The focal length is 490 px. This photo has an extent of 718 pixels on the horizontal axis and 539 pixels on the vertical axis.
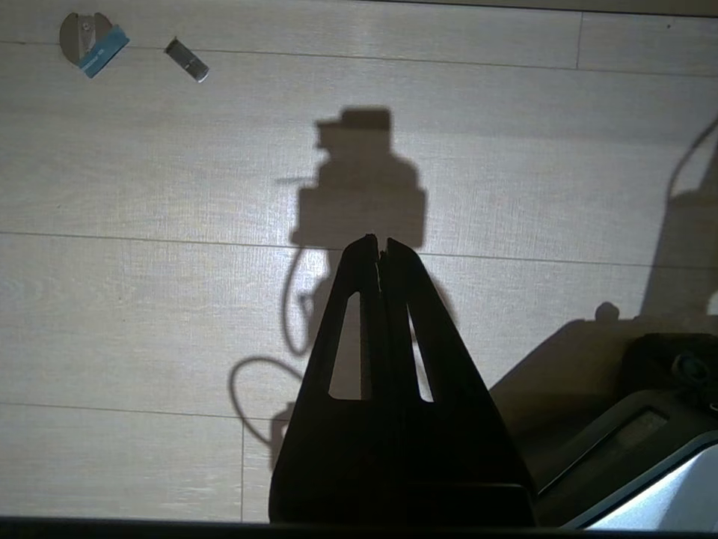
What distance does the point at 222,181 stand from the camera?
51.2 centimetres

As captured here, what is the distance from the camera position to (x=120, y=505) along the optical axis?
1.855ft

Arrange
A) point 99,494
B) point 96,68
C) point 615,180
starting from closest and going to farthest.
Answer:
point 96,68, point 615,180, point 99,494

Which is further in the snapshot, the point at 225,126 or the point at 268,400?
the point at 268,400

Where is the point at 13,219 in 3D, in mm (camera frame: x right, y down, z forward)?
(-375, -54, 512)

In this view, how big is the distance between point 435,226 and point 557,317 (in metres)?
0.168

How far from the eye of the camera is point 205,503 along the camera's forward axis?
0.566 metres

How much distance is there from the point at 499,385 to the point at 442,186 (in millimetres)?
231

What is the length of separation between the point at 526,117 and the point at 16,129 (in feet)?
1.747

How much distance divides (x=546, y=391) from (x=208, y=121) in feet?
1.543

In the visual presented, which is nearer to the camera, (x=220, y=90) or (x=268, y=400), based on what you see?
(x=220, y=90)

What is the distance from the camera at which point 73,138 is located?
0.501 m

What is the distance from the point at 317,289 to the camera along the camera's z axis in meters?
0.532

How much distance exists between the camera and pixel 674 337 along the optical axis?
503mm

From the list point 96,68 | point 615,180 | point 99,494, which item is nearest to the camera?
point 96,68

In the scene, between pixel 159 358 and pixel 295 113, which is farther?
pixel 159 358

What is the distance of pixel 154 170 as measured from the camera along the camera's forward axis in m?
0.508

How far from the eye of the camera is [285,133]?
1.663 feet

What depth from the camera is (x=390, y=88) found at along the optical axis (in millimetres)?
504

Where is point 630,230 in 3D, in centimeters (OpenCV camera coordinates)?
(28.8, -4.1, 53.3)

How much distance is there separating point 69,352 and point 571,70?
618 mm

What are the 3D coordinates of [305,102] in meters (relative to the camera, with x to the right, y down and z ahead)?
(-0.055, -0.171, 0.503)

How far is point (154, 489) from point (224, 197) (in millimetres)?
353
